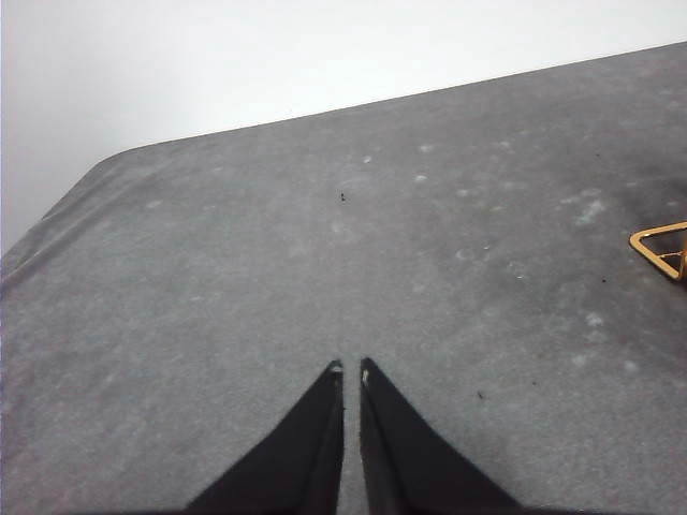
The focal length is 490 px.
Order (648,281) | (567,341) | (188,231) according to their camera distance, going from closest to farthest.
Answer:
(567,341), (648,281), (188,231)

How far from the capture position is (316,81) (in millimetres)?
677

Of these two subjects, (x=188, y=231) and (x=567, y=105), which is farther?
(x=567, y=105)

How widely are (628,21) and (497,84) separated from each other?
0.188 m

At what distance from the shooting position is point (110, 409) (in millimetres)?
296

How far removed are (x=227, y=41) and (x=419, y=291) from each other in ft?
1.601

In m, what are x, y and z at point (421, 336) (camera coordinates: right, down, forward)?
(0.043, 0.048, 0.298)

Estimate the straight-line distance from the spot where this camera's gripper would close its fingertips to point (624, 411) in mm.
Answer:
174

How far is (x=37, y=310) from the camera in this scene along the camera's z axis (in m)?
0.403

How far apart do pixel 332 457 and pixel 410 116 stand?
57.6 cm

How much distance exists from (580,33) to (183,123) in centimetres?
56.1

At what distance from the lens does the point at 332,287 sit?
35.5cm

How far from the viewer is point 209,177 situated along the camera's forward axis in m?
0.579

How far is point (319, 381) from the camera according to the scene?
0.363 feet

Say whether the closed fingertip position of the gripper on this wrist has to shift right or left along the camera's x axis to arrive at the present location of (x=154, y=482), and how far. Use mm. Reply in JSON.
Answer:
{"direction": "left", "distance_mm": 101}

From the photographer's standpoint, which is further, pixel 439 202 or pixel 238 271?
pixel 439 202

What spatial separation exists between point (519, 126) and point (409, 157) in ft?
0.414

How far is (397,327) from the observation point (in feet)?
1.010

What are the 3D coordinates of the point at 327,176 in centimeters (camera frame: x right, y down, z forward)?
(-2.5, -8.7, 51.7)

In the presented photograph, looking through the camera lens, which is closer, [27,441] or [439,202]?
[27,441]

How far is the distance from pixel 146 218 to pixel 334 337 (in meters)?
0.301

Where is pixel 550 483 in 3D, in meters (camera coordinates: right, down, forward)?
(0.085, 0.097, 0.211)

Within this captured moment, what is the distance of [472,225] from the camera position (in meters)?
0.387

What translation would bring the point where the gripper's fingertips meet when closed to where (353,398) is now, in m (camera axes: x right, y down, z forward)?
(0.000, 0.048, 0.145)

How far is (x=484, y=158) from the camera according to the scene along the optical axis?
1.582 ft

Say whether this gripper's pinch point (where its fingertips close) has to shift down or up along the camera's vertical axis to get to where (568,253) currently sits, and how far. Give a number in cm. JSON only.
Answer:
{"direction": "up", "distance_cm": 3.3}

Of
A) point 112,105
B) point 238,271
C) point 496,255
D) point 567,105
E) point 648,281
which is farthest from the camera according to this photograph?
point 112,105
